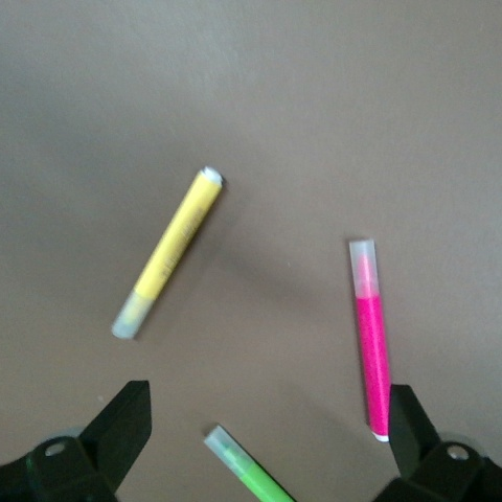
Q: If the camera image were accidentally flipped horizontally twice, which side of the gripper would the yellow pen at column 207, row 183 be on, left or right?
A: left
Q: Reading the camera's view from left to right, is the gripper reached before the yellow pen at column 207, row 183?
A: no
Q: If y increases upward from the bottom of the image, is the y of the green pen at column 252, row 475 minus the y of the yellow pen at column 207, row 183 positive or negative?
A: negative
